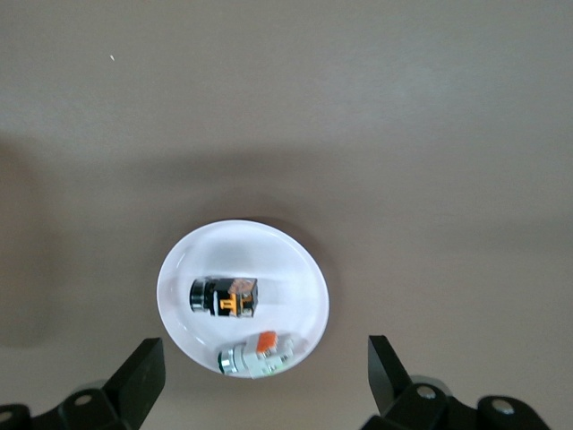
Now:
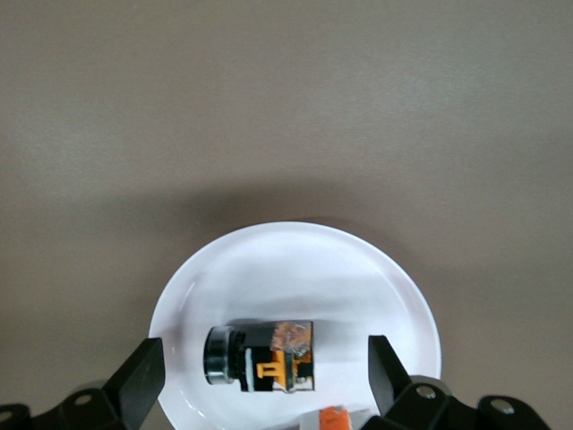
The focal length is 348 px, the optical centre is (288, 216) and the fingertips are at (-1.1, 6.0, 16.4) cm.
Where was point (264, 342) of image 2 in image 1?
[225, 288]
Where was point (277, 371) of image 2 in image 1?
[232, 305]
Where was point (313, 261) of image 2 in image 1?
[259, 243]
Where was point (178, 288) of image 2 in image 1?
[175, 255]
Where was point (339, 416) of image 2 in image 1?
[271, 335]
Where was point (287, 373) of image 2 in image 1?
[237, 306]
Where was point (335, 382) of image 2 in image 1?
[270, 316]
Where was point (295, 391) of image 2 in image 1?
[241, 317]
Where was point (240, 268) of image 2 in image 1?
[214, 244]
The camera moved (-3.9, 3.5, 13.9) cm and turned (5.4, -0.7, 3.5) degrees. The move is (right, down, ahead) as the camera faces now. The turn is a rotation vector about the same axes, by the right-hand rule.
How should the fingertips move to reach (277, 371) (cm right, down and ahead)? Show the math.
Same point in image 1: (232, 305)
Lens distortion: small
Without the rotation = (232, 305) rotated by (-5.4, 0.7, -3.5) degrees = (241, 344)
Shift in x = 241 - 277 = -36 px
Pixels from centre = 241 - 288 = -47 px
Depth = (focal length * move right - pixels from centre * move ahead) / shift = (348 * (-3.9) - (-47) * 13.9) / (-36) = (-1357.2 - (-653.3)) / (-36) = -703.9 / (-36) = 19.6 cm
Right of the camera = (x - centre x) * depth / focal length = (277 - 288) * 19.6 / 348 = -0.6 cm
Down from the camera = (y - centre y) * depth / focal length = (371 - 216) * 19.6 / 348 = 8.7 cm
Offset = (right, down, depth) - fingertips = (-0.6, 8.7, 19.6) - (-1.1, 6.0, 16.4) = (0.5, 2.7, 3.2) cm
Between the fingers? no
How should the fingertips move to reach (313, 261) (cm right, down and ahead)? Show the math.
Same point in image 1: (259, 243)
Lens distortion: small
Without the rotation = (259, 243) rotated by (-5.4, 0.7, -3.5) degrees = (266, 278)
Shift in x = 266 - 313 = -47 px
Pixels from centre = 266 - 288 = -22 px
Depth = (focal length * move right - pixels from centre * move ahead) / shift = (348 * (-3.9) - (-22) * 13.9) / (-47) = (-1357.2 - (-305.8)) / (-47) = -1051.4 / (-47) = 22.4 cm
Right of the camera = (x - centre x) * depth / focal length = (313 - 288) * 22.4 / 348 = 1.6 cm
Down from the camera = (y - centre y) * depth / focal length = (261 - 216) * 22.4 / 348 = 2.9 cm
Offset = (right, down, depth) - fingertips = (1.6, 2.9, 22.4) - (-1.1, 6.0, 16.4) = (2.7, -3.1, 6.0) cm
Between the fingers? no
